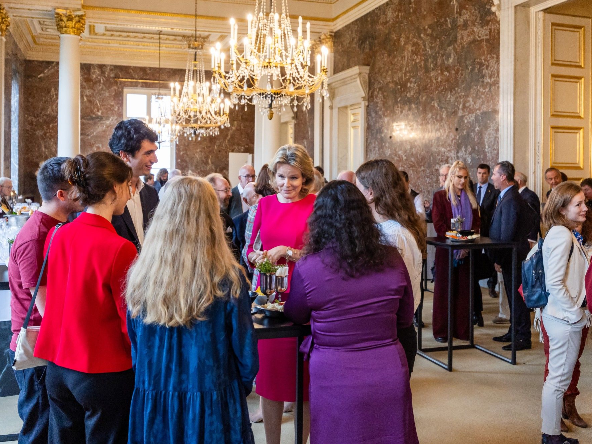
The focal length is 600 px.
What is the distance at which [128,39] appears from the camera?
56.4ft

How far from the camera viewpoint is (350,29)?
41.2 feet

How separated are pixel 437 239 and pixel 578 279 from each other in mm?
2063

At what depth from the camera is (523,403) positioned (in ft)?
14.2

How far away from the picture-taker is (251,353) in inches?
85.0

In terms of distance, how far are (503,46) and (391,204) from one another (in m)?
5.93

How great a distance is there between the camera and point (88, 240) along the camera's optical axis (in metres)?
2.20

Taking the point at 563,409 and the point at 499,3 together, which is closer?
the point at 563,409

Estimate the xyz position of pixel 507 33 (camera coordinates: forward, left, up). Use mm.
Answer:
(8069, -2891, 2581)

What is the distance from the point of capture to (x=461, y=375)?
4.99 metres

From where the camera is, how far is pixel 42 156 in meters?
17.2

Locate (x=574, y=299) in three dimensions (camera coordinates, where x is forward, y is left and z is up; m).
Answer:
(3.49, -1.65, -0.46)

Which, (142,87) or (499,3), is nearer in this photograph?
(499,3)

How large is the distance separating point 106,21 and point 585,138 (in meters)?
9.36

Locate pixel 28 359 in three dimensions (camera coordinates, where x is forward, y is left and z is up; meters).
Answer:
(2.40, 1.07, -0.55)

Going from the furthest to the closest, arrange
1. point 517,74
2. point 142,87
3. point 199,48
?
1. point 142,87
2. point 199,48
3. point 517,74

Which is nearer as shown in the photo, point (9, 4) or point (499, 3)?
point (499, 3)

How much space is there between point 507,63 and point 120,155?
21.1ft

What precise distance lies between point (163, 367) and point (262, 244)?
1.39 meters

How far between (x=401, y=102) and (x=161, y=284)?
30.4ft

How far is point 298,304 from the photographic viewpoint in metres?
2.39

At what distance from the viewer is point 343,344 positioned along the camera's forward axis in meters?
2.37

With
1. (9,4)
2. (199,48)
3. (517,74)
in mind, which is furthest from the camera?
(199,48)
